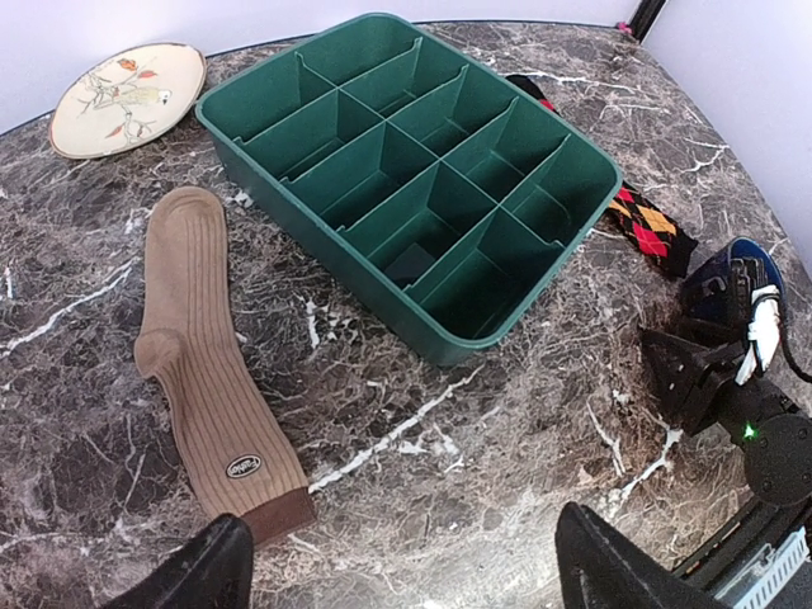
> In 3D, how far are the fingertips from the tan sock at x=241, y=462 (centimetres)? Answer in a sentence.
The gap from the gripper tips to the tan sock at x=241, y=462 is around 22.8 centimetres.
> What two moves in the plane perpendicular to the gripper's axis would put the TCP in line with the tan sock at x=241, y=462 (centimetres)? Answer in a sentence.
The alignment correction needed for the tan sock at x=241, y=462 in the tool frame is 11.2 centimetres to the left and 12.9 centimetres down.
